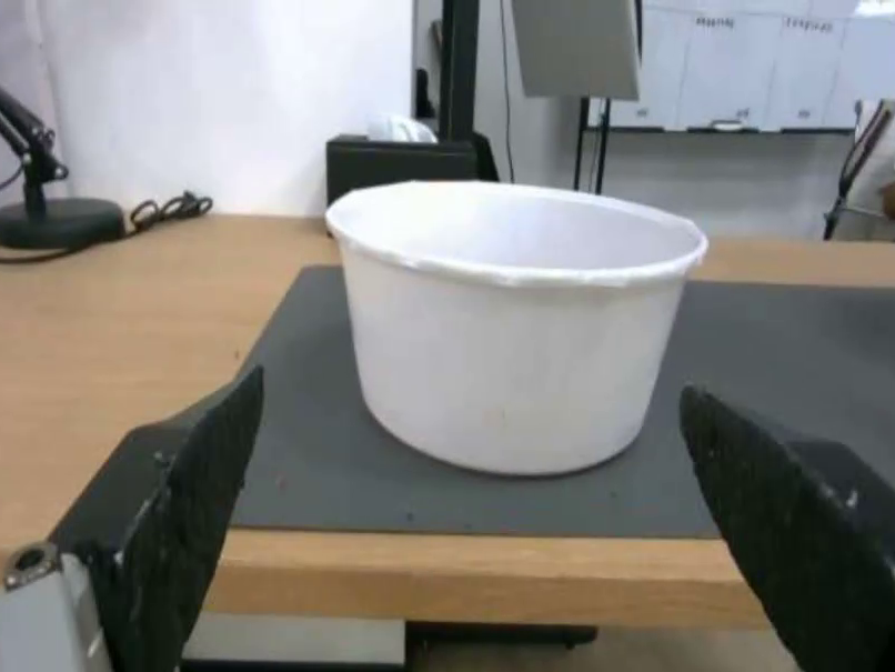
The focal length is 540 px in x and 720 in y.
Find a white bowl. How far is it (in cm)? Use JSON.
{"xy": [512, 307], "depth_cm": 25.2}
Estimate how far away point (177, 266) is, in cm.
61.2
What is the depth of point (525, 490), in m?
0.29
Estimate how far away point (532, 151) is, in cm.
288.6
